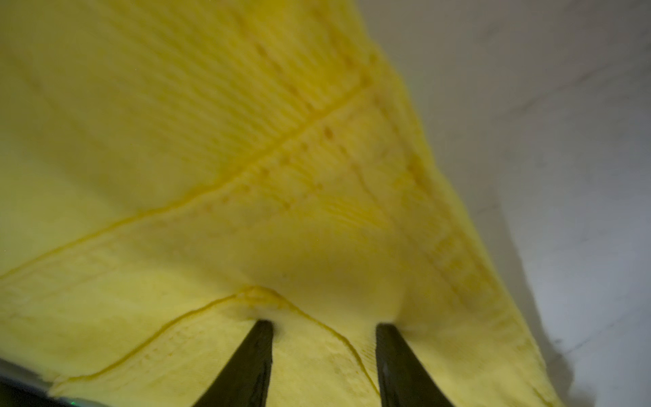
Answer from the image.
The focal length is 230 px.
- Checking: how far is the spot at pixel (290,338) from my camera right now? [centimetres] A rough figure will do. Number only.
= 10
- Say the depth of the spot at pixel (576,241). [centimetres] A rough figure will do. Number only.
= 8
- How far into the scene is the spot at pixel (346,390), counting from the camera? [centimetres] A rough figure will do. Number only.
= 11
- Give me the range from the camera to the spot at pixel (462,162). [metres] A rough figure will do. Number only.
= 0.06
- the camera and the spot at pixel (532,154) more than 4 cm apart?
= Yep
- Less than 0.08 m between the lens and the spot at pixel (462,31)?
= Yep
